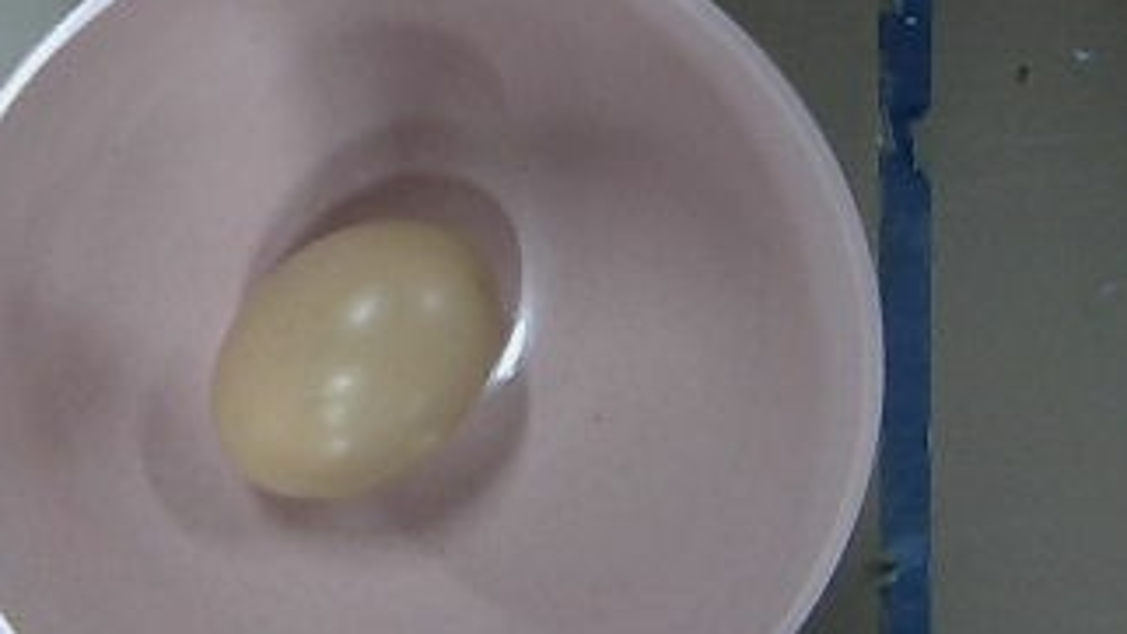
1. Would the egg at (358, 352) mostly fit inside a crop of the image's left half?
yes
2. Suppose the left side of the image were blacked out. Would the egg at (358, 352) be hidden?
yes
